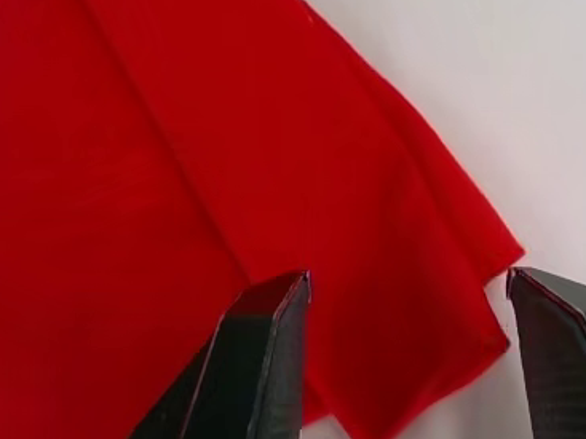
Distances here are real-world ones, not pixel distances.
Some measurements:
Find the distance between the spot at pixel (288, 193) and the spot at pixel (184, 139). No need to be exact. 24 millimetres.
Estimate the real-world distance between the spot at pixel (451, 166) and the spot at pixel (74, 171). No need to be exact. 73 millimetres.
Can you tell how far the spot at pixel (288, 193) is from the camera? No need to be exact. 117 millimetres.
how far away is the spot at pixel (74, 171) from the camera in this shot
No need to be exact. 129 millimetres.
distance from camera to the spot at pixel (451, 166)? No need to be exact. 118 millimetres.
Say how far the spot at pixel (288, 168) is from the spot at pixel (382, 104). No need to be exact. 25 millimetres.
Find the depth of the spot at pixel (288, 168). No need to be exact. 119 millimetres.
